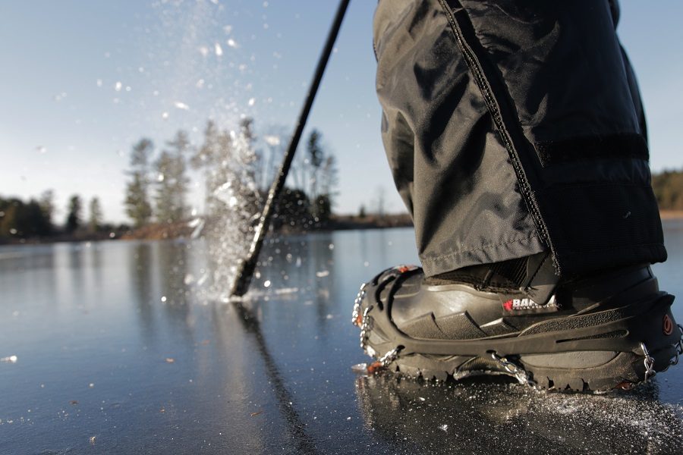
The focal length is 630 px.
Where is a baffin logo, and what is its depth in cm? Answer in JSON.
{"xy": [527, 304], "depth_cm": 55.4}
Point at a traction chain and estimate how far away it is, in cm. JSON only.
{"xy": [514, 370], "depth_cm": 55.8}
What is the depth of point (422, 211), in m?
0.582
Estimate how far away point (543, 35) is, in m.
0.530
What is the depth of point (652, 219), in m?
0.543
